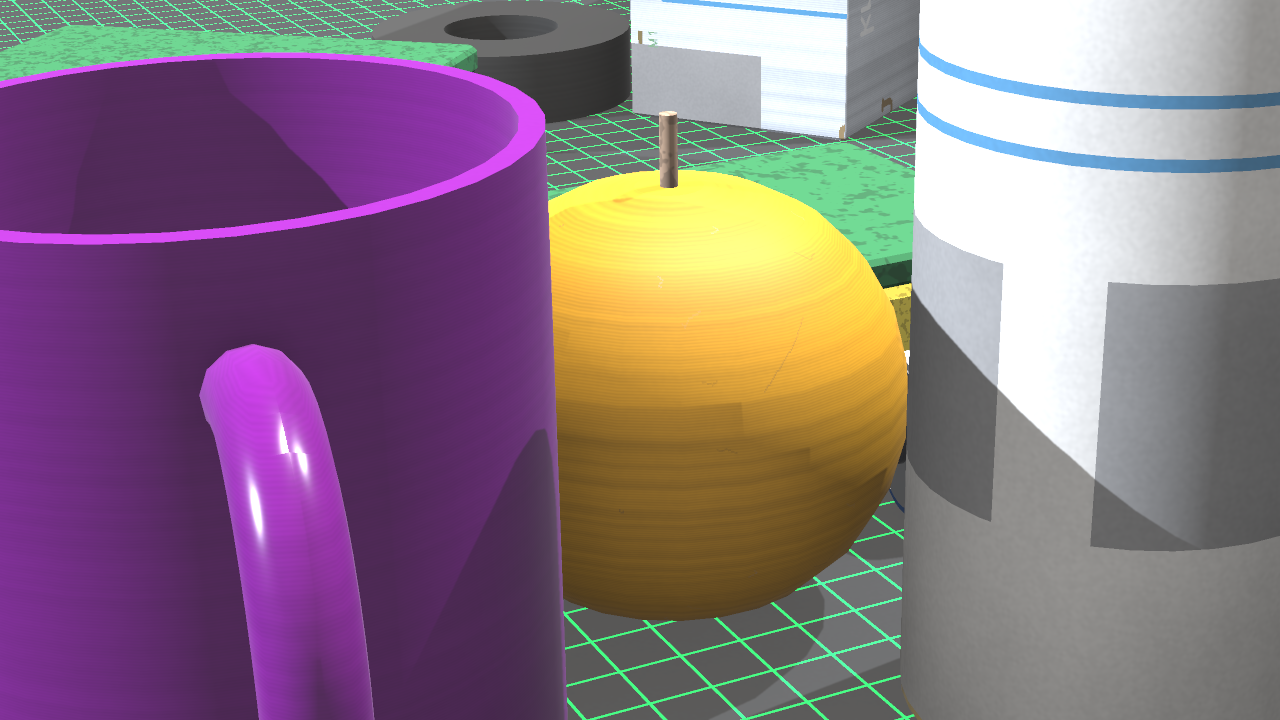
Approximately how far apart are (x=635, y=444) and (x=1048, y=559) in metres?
0.055

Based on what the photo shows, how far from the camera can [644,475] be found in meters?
0.263

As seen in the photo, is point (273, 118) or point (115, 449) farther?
point (273, 118)

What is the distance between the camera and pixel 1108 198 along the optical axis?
218 mm

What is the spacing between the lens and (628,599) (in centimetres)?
27.6

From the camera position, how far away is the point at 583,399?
263 mm

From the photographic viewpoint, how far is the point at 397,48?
1.587ft

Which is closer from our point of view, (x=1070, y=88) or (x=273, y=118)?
(x=1070, y=88)

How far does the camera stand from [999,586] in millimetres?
241

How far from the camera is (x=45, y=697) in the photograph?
8.40 inches

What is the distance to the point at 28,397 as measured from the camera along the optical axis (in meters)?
0.200

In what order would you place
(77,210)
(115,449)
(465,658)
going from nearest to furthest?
(115,449) → (465,658) → (77,210)

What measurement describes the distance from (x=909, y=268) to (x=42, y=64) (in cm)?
22.0

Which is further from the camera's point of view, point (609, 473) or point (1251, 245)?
point (609, 473)

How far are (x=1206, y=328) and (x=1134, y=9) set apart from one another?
0.118ft

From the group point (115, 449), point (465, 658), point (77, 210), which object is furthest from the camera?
point (77, 210)

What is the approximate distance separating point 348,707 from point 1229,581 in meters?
0.109

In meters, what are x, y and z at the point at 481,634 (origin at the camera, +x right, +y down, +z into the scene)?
(-0.017, 0.030, 0.226)

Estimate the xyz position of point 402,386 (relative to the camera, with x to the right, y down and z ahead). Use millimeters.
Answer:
(-24, 3, 208)

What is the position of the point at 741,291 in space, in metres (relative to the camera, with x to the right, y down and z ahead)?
(0.013, -0.009, 0.265)

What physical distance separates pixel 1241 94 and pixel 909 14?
13.67 inches

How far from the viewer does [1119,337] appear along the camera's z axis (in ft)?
0.733

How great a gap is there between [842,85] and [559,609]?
0.987 ft
